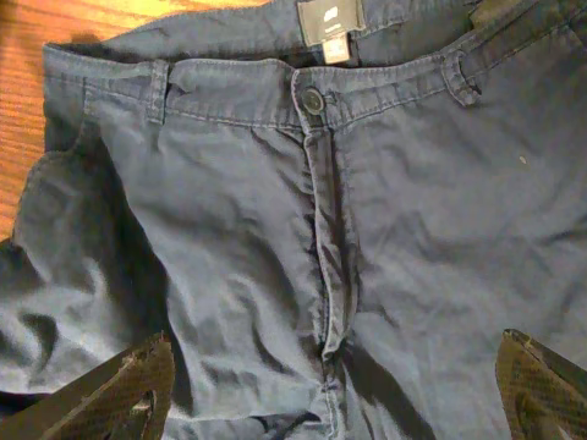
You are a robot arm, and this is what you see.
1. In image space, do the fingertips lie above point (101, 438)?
yes
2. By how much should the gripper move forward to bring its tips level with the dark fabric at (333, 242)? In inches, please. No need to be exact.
6 inches
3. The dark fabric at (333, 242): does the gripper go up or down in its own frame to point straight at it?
down
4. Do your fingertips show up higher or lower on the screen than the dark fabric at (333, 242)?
lower
